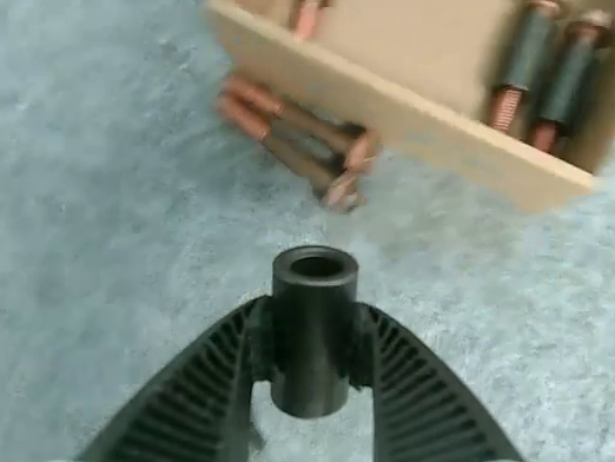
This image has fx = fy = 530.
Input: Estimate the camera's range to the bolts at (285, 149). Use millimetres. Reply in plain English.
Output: The camera sees the bolts at (285, 149) at a depth of 225 mm.
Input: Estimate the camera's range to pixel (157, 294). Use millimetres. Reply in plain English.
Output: The camera sees pixel (157, 294) at a depth of 229 mm.
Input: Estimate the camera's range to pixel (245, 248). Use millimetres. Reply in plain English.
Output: The camera sees pixel (245, 248) at a depth of 229 mm.
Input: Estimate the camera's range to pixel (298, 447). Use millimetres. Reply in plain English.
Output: The camera sees pixel (298, 447) at a depth of 216 mm.
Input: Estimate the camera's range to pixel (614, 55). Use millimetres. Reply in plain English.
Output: The camera sees pixel (614, 55) at a depth of 219 mm.
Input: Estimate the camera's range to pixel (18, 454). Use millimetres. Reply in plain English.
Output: The camera sees pixel (18, 454) at a depth of 223 mm.
